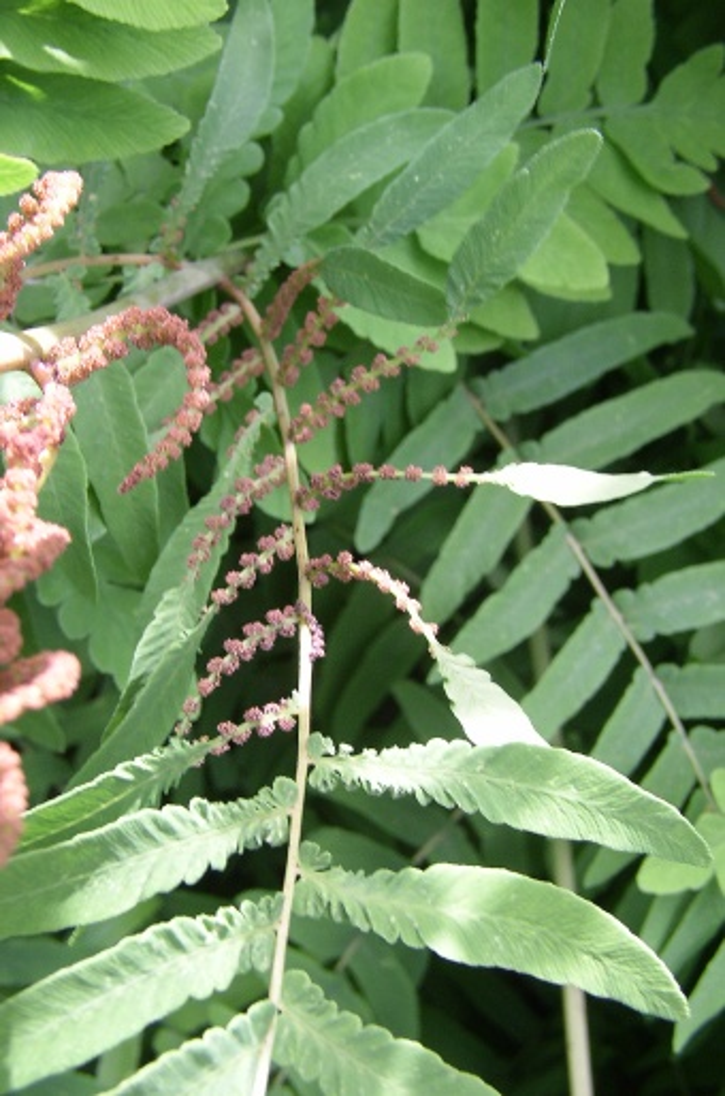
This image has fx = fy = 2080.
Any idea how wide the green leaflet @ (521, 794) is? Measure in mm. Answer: Around 11 mm across.
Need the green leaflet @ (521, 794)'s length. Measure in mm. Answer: Roughly 53 mm.
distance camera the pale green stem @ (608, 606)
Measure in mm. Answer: Around 403 mm.
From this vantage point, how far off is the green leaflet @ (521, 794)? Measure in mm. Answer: Roughly 276 mm from the viewpoint.
